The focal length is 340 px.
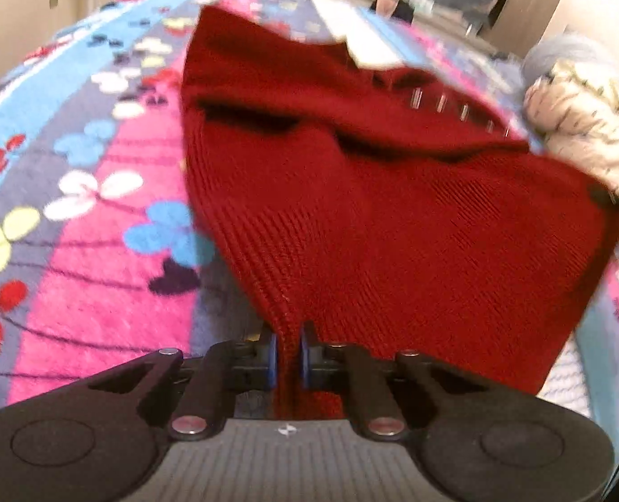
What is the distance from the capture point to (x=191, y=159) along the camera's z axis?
0.273 metres

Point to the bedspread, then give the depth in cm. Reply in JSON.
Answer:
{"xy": [89, 215], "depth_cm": 22.7}

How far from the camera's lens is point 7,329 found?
0.491 ft

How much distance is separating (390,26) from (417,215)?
4.044 feet

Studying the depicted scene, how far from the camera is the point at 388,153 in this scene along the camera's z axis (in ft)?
1.133

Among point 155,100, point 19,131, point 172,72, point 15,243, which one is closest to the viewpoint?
point 15,243

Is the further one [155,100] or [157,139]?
[155,100]

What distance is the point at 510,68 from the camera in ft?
4.078

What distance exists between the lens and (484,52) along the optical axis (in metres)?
1.763

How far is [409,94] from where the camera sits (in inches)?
17.86

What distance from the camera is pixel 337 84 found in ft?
1.270

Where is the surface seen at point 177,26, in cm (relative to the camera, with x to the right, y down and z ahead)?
(-26.8, -47.1, 54.2)

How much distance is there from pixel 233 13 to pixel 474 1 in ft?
7.264

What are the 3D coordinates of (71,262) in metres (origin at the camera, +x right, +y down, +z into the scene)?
(-0.172, 0.009, 0.198)

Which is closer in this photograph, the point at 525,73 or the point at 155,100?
the point at 155,100

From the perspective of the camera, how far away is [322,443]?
5.7 cm

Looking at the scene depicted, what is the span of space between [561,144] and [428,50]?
0.612 metres

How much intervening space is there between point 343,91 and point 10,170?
396mm
